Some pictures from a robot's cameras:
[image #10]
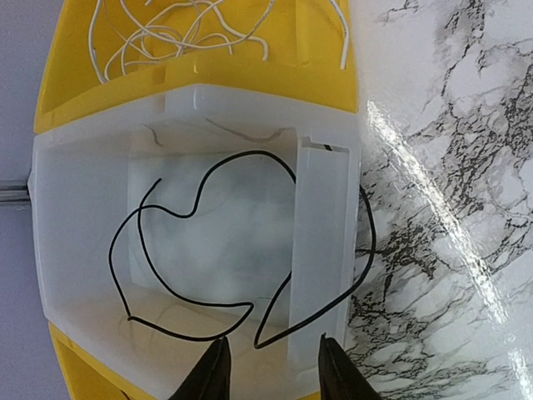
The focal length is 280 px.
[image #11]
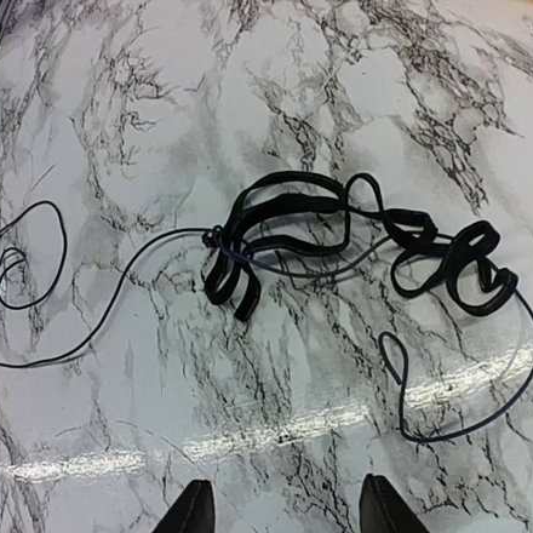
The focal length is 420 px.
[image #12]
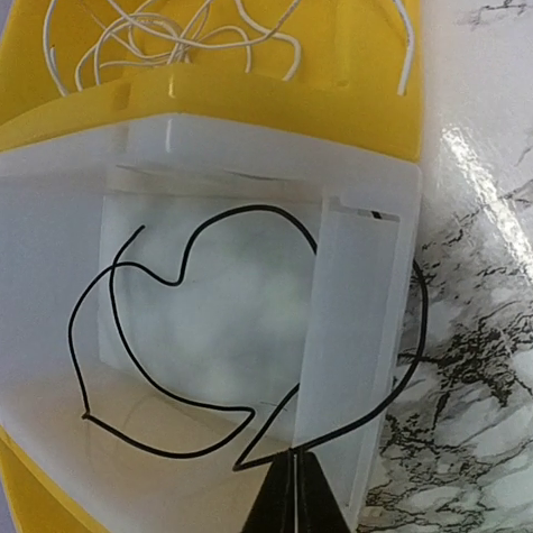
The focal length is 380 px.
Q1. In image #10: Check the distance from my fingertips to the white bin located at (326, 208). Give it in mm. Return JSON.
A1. {"result_mm": 57}

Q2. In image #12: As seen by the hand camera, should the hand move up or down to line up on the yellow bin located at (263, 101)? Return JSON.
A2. {"result": "up"}

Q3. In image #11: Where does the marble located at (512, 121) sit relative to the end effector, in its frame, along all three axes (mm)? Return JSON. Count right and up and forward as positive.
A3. {"right_mm": 127, "up_mm": 85, "forward_mm": 154}

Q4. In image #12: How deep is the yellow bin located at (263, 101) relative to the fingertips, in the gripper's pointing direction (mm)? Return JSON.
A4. {"result_mm": 20}

